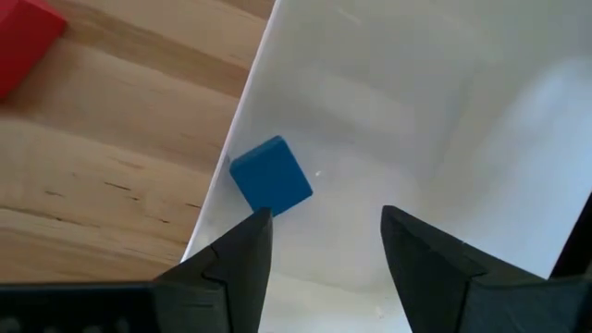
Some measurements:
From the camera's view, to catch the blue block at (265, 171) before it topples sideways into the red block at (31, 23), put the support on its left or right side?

Left

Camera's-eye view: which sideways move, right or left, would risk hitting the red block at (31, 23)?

Left

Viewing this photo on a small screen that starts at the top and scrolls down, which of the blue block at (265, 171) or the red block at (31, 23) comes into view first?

The red block

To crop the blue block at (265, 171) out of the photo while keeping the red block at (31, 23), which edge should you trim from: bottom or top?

Bottom

